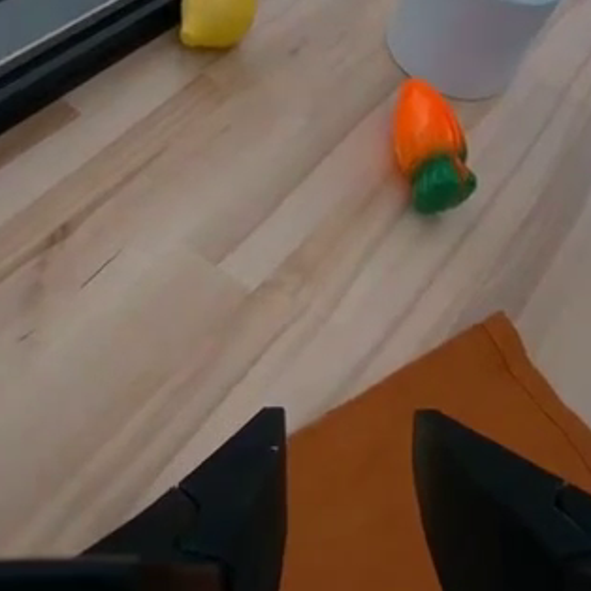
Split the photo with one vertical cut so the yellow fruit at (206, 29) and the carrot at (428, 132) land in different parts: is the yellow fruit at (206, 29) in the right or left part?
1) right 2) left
2)
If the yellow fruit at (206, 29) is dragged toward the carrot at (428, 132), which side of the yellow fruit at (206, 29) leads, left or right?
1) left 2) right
2)
